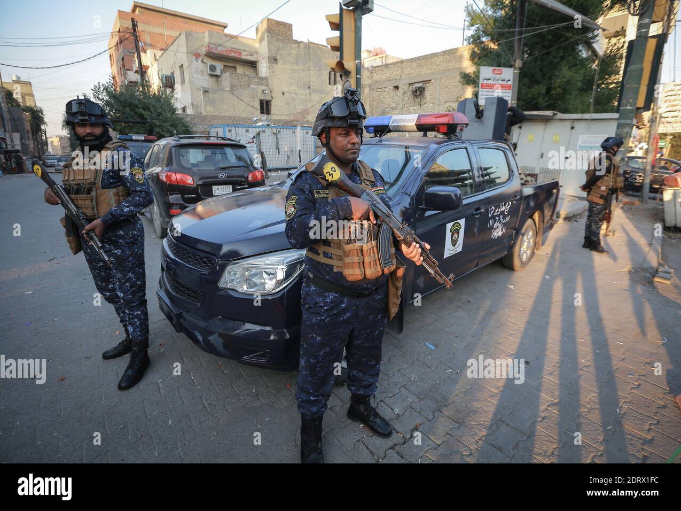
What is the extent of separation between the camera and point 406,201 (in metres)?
2.84

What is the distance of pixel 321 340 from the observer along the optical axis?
74.1 inches

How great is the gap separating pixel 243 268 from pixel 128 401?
135cm

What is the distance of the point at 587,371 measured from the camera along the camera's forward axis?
2909 mm

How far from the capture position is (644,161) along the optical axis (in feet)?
42.5

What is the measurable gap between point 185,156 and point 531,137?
537 inches

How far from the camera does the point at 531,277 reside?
16.3 ft

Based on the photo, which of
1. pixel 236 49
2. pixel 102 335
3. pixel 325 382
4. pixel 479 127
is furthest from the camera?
pixel 236 49

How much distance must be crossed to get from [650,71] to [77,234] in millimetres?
12318

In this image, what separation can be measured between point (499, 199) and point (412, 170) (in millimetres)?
1603

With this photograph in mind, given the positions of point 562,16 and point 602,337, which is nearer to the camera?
point 602,337

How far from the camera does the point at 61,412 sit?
235 centimetres

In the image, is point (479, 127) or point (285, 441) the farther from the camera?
point (479, 127)

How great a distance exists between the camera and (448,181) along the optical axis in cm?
341

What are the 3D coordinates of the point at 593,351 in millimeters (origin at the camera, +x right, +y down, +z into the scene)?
(2363, 895, 3210)

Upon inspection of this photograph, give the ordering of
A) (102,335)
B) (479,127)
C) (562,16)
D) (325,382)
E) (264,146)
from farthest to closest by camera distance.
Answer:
(264,146) → (562,16) → (479,127) → (102,335) → (325,382)

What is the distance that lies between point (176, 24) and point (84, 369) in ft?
171

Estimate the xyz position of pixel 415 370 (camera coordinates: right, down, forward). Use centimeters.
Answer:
(62, 96, 286)

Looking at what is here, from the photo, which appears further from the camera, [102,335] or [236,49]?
[236,49]

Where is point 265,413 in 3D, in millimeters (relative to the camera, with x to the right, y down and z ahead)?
(-517, 1096, 2364)

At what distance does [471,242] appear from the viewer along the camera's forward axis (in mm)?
3737

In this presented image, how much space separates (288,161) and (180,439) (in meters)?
16.9

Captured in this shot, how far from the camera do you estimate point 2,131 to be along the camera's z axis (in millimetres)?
27281
